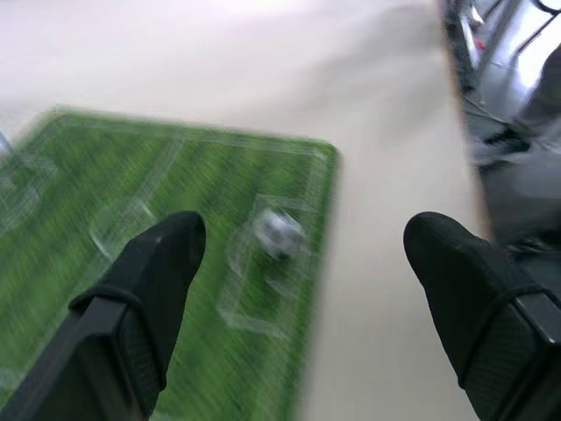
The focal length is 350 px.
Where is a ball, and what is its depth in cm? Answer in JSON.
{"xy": [278, 233], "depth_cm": 19.5}
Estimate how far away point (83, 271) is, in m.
0.191
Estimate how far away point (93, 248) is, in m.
0.201
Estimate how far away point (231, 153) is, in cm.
25.0
